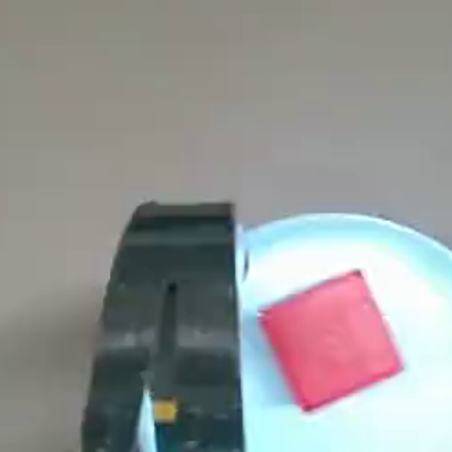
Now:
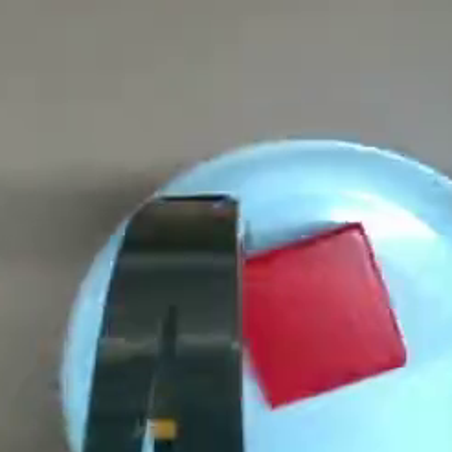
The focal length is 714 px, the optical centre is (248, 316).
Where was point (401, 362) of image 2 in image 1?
[397, 371]
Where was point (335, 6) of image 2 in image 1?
[325, 111]
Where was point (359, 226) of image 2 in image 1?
[358, 272]
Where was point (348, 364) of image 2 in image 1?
[354, 377]
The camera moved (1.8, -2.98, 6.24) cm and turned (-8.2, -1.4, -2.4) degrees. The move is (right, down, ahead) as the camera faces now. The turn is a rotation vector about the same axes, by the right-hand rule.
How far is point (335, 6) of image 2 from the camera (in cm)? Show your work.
Match in image 1: (325, 111)
Lens distortion: small
Corrected for the turn = (325, 111) rotated by (8.2, 1.4, 2.4) degrees = (359, -2)
Parallax in x = 359 - 335 = 24 px
Pixels from centre = 359 - 248 = 111 px
Depth = (focal length · move right - pixels from centre · move ahead) / parallax = (714 · 1.8 - 111 · 6.24) / 24 = (1285.2 - 692.64) / 24 = 592.56 / 24 = 24.7 cm
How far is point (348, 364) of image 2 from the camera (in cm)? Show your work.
Match in image 1: (354, 377)
Lens distortion: small
Corrected for the turn = (354, 377) rotated by (8.2, 1.4, 2.4) degrees = (371, 279)
Parallax in y = 279 - 364 = -85 px
Pixels from centre = 279 - 316 = -37 px
Depth = (focal length · move down - pixels from centre · move ahead) / parallax = (714 · (-2.98) - (-37) · 6.24) / (-85) = (-2127.72 - (-230.88)) / (-85) = -1896.84 / (-85) = 22.3 cm
